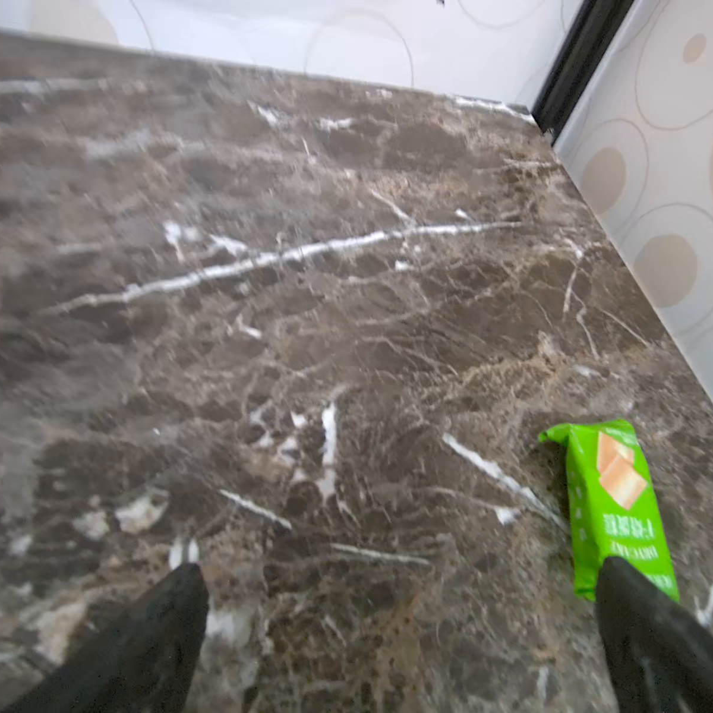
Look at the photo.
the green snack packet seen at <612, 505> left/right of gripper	right
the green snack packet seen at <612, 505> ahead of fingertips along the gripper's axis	0.059 m
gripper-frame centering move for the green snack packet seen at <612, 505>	right by 0.086 m and down by 0.038 m
